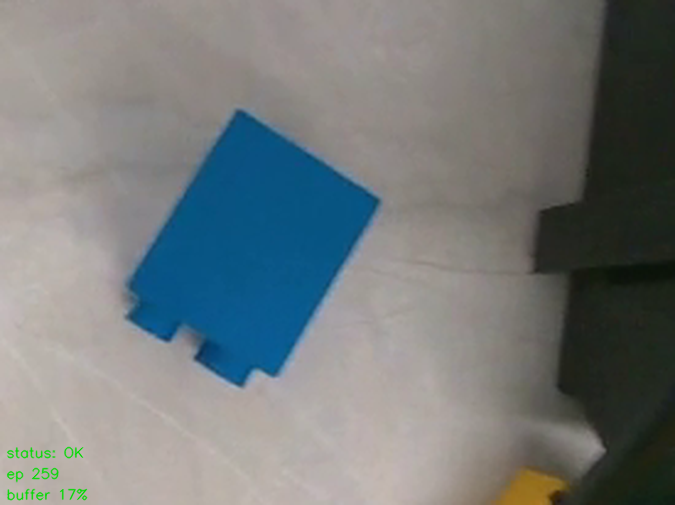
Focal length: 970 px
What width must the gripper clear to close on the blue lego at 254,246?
3 cm
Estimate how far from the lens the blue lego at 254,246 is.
17 cm
